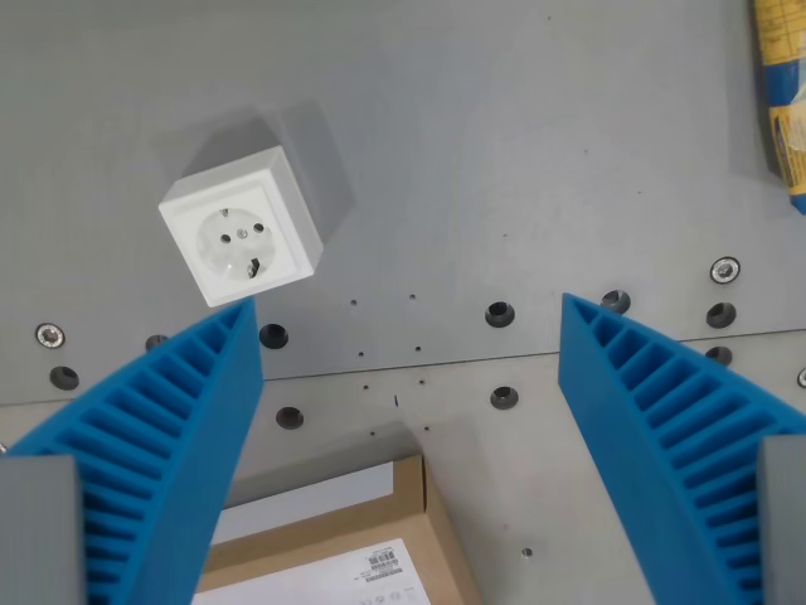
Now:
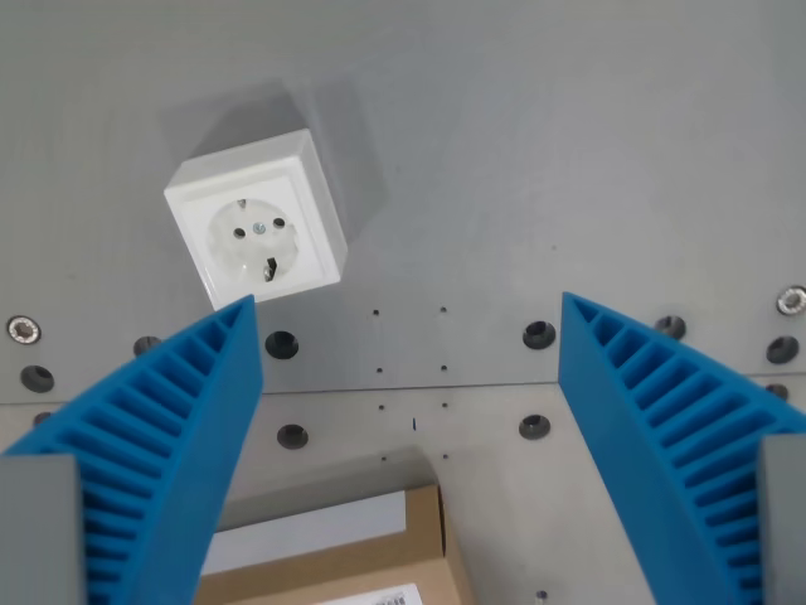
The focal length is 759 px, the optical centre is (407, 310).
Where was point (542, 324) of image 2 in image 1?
[502, 305]
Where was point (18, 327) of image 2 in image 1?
[45, 333]
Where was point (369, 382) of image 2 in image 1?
[353, 365]
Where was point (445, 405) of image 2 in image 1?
[422, 382]
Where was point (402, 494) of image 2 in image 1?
[390, 465]
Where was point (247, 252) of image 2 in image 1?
[233, 254]
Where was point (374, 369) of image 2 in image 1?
[356, 353]
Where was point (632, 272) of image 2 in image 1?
[577, 253]
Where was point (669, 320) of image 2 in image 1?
[616, 295]
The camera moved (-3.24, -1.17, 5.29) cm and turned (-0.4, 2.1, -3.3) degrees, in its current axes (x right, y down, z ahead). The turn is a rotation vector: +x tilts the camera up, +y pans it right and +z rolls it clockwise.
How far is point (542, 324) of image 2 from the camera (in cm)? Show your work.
In image 1: (502, 305)
Lens distortion: small
With the camera's turn undone = (502, 305) rotated by (0.4, -2.1, 3.3) degrees = (474, 304)
Disparity in x = 474 - 542 = -68 px
Pixels from centre = 474 - 407 = 67 px
Depth = (focal length × move right - pixels from centre × move ahead) / disparity = (759 × (-3.24) - 67 × 5.29) / (-68) = (-2459.16 - 354.43) / (-68) = -2813.59 / (-68) = 41.4 cm
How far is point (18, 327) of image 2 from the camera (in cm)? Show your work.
In image 1: (45, 333)
Lens distortion: small
With the camera's turn undone = (45, 333) rotated by (0.4, -2.1, 3.3) degrees = (10, 306)
Disparity in y = 306 - 327 = -21 px
Pixels from centre = 306 - 310 = -4 px
Depth = (focal length × move down - pixels from centre × move ahead) / disparity = (759 × (-1.17) - (-4) × 5.29) / (-21) = (-888.03 - (-21.16)) / (-21) = -866.87 / (-21) = 41.3 cm
